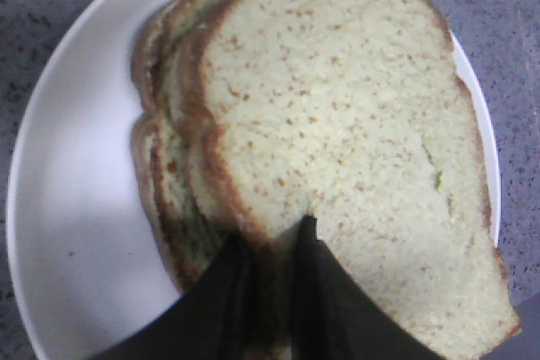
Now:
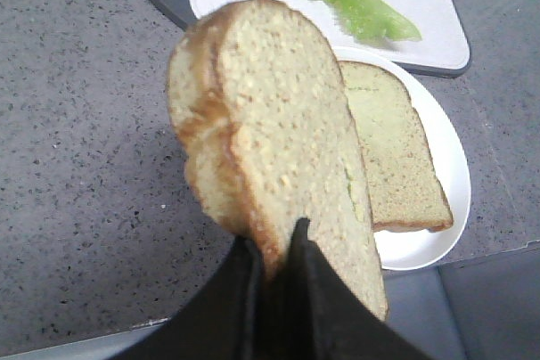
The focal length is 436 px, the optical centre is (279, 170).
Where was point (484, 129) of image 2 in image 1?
[528, 73]
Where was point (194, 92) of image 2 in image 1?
moved
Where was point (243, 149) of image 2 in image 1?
moved
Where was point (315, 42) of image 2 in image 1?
moved
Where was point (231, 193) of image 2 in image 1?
moved
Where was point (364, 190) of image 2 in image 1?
moved
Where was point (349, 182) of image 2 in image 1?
moved
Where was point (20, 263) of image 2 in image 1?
out of view
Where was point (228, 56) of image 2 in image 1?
moved
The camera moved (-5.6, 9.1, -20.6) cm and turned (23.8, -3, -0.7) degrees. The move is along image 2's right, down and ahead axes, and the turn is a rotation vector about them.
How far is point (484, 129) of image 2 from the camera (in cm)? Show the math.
Match in image 1: (528, 73)
Lens distortion: small
With the camera's turn undone = (528, 73) rotated by (-23.8, 3, 0.7) degrees = (559, 260)
Disparity in y = 260 − 129 = 131 px
Pixels from centre = 260 − 170 = 90 px
Depth = (focal length × move down − pixels from centre × move ahead) ÷ disparity = (436 × 9.1 − 90 × (-20.6)) ÷ 131 = (3967.6 − (-1854)) ÷ 131 = 5821.6 ÷ 131 = 44.4 cm
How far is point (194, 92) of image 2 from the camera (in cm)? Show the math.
Match in image 1: it moved, so can't triangulate
Depth ≈ 10.8 cm
